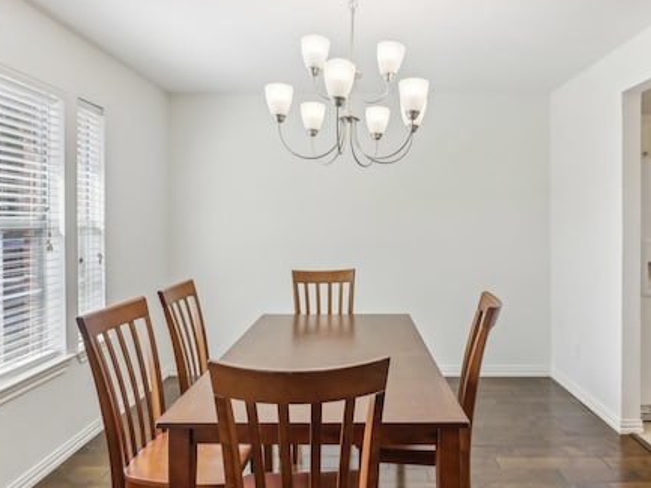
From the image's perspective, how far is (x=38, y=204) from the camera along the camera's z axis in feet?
9.40

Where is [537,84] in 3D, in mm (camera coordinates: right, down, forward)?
(1716, -1289, 4060)

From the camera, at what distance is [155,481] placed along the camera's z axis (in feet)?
5.80

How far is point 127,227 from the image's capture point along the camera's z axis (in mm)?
3844

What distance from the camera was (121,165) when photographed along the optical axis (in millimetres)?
3752

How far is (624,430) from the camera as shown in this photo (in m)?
3.15

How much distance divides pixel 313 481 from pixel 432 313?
3.34m

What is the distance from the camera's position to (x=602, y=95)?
3377 millimetres

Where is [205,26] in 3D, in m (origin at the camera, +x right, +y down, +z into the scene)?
(-0.68, -1.24, 2.98)

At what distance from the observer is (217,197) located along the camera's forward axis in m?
4.56

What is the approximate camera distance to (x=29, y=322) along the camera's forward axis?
9.18 feet

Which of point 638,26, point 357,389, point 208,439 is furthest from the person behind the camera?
point 638,26

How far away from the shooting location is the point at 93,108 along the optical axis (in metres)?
3.36

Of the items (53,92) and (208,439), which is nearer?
(208,439)

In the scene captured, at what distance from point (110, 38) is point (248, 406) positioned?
283 cm

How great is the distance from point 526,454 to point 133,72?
3.68m

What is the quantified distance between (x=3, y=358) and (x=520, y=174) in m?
3.82

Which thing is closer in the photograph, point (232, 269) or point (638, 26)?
point (638, 26)

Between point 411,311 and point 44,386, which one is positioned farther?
point 411,311

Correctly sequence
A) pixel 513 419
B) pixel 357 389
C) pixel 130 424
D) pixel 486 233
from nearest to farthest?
pixel 357 389, pixel 130 424, pixel 513 419, pixel 486 233

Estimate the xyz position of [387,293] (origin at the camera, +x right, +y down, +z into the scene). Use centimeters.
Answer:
(54, 43, 446)

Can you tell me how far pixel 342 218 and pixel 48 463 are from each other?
264cm

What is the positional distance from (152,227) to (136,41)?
5.01 feet
